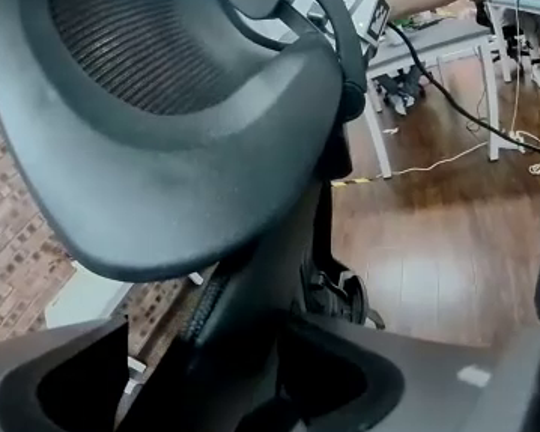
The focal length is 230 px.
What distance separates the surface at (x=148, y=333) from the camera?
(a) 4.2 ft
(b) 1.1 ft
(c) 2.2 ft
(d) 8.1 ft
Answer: a
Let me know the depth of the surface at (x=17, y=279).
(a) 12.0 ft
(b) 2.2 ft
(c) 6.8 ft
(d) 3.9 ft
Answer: b
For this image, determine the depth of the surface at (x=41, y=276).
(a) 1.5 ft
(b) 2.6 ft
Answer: b
